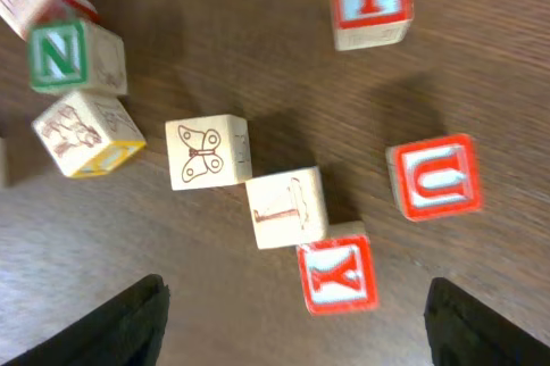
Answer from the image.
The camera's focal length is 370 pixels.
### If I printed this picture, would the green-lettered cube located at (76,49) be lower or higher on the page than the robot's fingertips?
higher

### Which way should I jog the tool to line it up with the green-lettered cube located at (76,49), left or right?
left

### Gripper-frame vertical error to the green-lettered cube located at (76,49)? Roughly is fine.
0.05 m up

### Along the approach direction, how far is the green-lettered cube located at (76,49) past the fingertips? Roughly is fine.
0.10 m

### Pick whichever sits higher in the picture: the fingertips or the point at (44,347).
the fingertips

